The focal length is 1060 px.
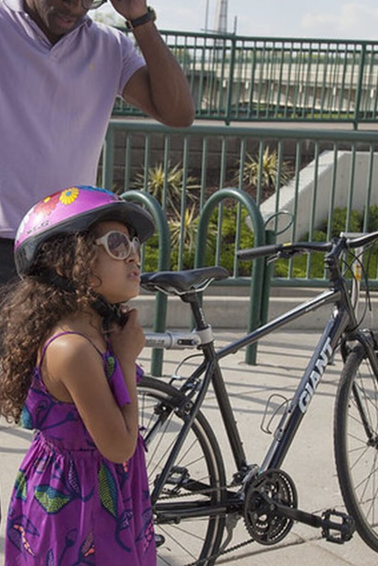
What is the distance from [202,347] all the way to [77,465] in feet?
3.29

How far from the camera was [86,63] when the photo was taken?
3283 mm

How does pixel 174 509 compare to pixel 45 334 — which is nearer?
pixel 45 334

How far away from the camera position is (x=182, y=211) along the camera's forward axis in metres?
7.61

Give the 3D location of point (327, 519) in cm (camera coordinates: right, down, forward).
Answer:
(47, 80, 358)

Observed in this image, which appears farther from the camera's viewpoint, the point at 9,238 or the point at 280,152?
the point at 280,152

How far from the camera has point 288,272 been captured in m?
7.80

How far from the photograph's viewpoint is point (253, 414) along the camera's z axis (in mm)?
5683

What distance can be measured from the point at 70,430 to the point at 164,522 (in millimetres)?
994

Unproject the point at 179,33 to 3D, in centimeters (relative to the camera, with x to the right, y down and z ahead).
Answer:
(-13, -336, 1429)

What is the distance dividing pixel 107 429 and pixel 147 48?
144cm

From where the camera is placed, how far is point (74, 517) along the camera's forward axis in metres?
2.32

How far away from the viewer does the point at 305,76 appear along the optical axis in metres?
14.6

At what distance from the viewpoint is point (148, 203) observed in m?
6.12

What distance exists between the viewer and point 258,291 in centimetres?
644

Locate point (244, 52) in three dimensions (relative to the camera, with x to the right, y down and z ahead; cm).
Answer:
(75, -313, 1447)

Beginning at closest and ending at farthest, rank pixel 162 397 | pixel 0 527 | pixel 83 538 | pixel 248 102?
pixel 83 538 → pixel 162 397 → pixel 0 527 → pixel 248 102

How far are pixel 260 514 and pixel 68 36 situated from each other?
5.34 ft

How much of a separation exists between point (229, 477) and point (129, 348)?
2725 mm

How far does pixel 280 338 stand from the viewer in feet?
25.1

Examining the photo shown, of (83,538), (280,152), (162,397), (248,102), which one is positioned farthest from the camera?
(248,102)

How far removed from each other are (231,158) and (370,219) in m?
2.88

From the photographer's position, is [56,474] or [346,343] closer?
[56,474]
